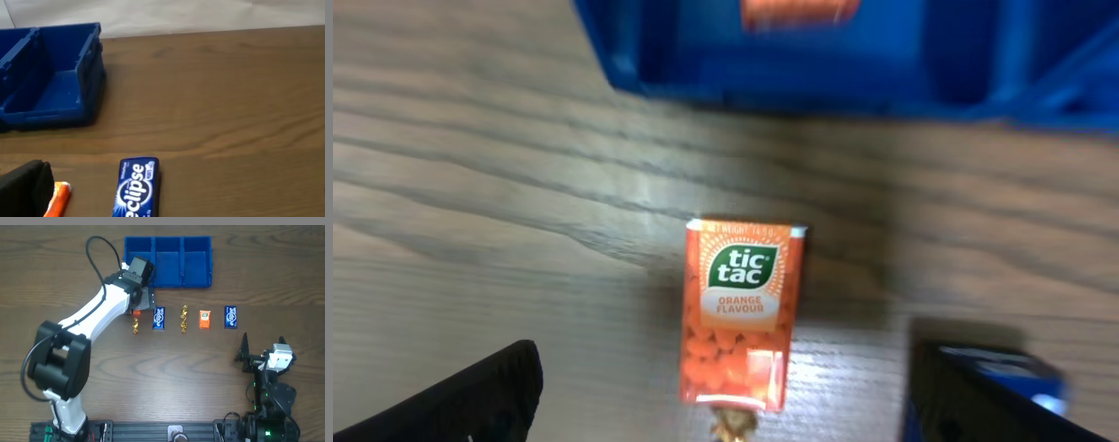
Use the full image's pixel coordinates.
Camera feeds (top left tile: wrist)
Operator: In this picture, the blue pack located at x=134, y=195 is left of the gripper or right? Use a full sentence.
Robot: The lateral correction needed for the blue pack located at x=134, y=195 is to the left.
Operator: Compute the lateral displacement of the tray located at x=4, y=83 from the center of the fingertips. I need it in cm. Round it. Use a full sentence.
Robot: To be in line with the tray located at x=4, y=83, the fingertips should slide 23 centimetres left.
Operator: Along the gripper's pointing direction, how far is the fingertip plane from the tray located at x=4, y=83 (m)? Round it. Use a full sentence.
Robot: Moving straight along its axis, the tool tip reaches the level of the tray located at x=4, y=83 after 0.22 metres.
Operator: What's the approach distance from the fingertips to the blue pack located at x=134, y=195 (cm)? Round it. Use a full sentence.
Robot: The blue pack located at x=134, y=195 lies ahead of the gripper tips, along the gripper axis, by 10 centimetres.
